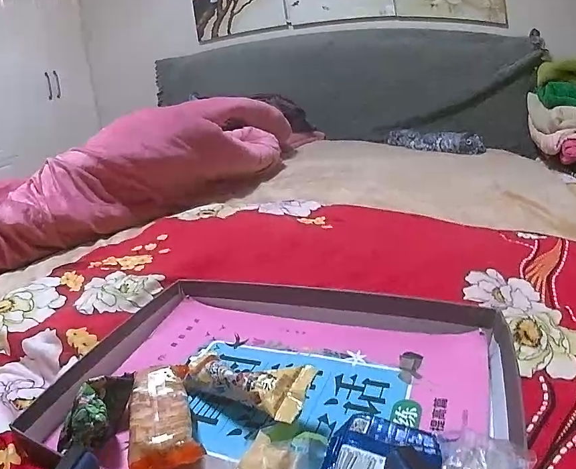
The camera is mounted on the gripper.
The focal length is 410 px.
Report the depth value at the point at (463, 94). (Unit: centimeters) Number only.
179.0

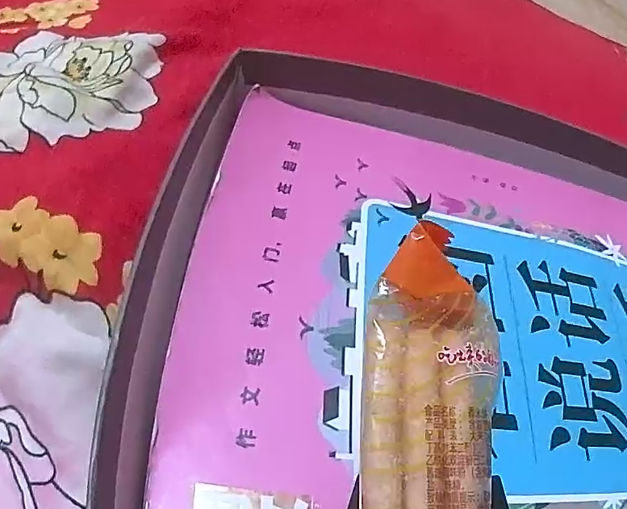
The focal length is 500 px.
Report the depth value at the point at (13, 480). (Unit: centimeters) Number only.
11.4

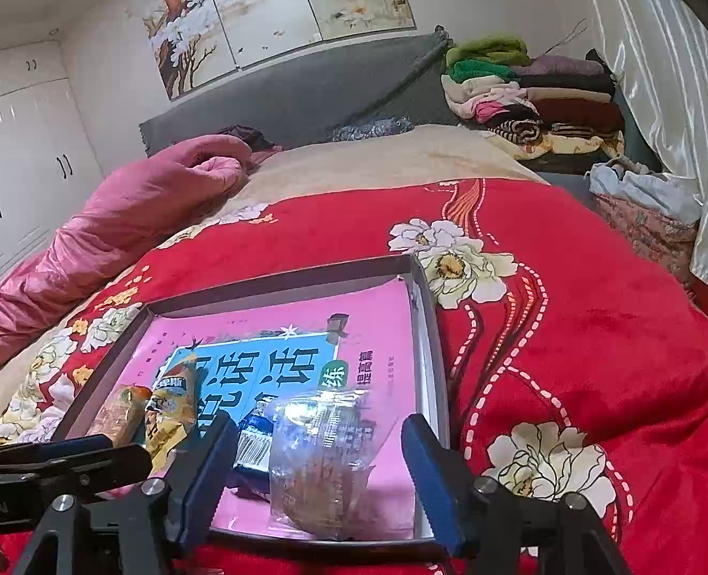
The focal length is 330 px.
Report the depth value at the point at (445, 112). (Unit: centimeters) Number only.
166.7

